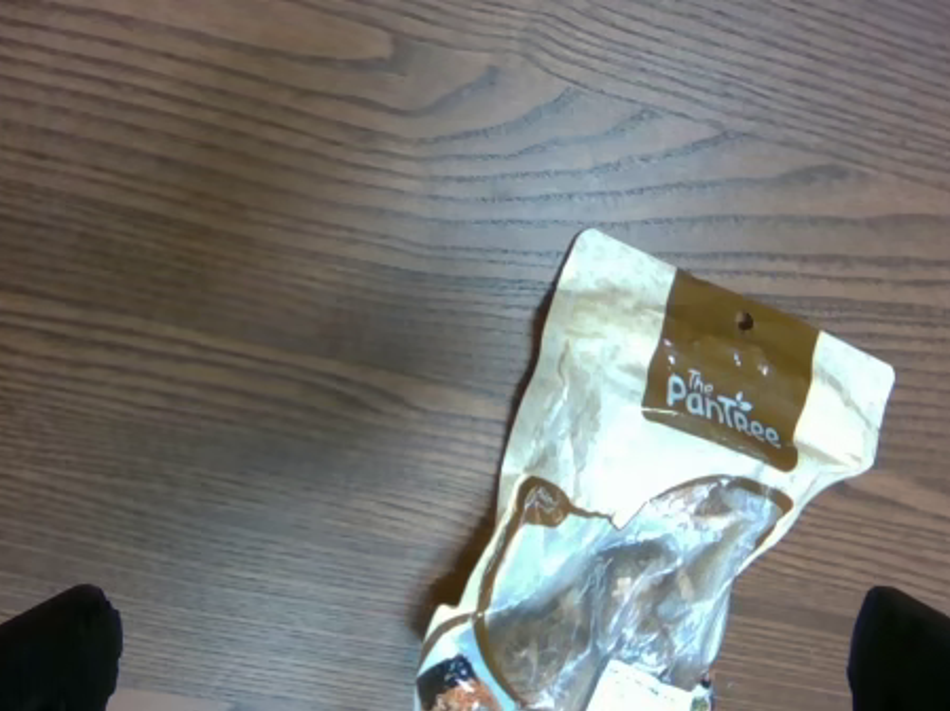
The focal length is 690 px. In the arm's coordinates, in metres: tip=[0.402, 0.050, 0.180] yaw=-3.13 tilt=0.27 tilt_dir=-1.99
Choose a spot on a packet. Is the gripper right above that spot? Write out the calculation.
Packet: pixel (705, 409)
Spot straight below the gripper: (419, 368)
Offset right in the image: about 0.110 m
Offset up in the image: about -0.013 m
Image right, in the arm's axes = (cos(yaw), sin(yaw)) = (cos(-3.13), sin(-3.13)) = (-1.000, -0.012)
Image up, in the arm's axes = (-sin(yaw), cos(yaw)) = (0.012, -1.000)
Move = offset right * image right + offset up * image up = 0.110 * (-1.000, -0.012) + (-0.013) * (0.012, -1.000) = (-0.110, 0.012) m
New position = tip + move = (0.402, 0.050) + (-0.110, 0.012) = (0.292, 0.062) m
Length of the move = sqrt((-0.110)^2 + 0.012^2) = 0.111 m
Lined up (within 0.02 m)? 0.111 >= 0.02, so no
